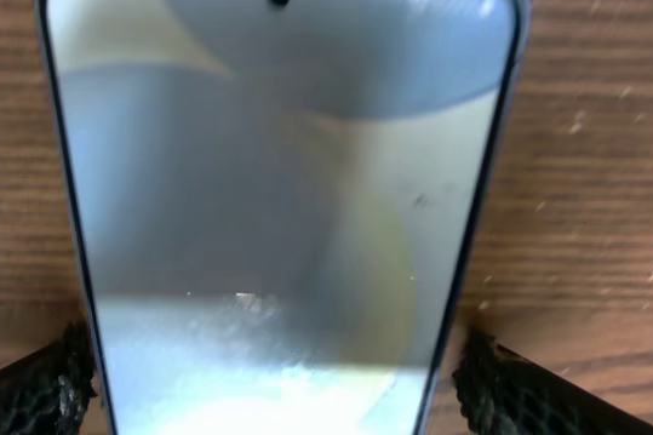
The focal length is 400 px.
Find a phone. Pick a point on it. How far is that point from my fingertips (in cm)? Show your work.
Where the fingertips would meet: at (278, 357), depth ≈ 9.5 cm
Phone: at (279, 124), depth ≈ 6.8 cm
Ahead = object depth - fingertip depth = 6.8 - 9.5 = -2.7 cm
Right of the fingertips ≈ 0.0 cm
Down from the fingertips ≈ -5.0 cm
Straight-line distance = √(ahead² + right² + down²) = √((-2.7)² + 0.0² + (-5.0)²) = 5.7 cm
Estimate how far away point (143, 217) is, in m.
0.07
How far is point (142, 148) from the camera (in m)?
0.07
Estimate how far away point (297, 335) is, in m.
0.09
